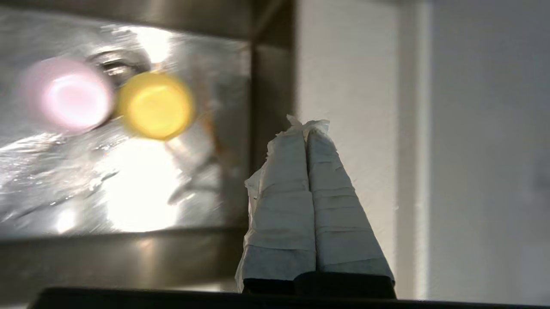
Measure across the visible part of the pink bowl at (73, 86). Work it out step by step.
Physical size ≈ 12.1 cm
Edges: (45, 122), (90, 66)
Size in the image = sqrt((90 - 45)^2 + (122 - 66)^2) = 72 px
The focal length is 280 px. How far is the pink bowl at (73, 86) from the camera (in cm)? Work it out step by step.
Depth = focal length * physical size / size in the image = 280 * 12.1 / 72 = 47.1 cm
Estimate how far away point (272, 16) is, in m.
0.441
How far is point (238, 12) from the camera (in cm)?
46.0
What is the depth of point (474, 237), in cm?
37.5
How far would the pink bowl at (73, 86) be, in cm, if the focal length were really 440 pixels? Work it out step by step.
Depth = focal length * physical size / size in the image = 440 * 12.1 / 72 = 73.9 cm
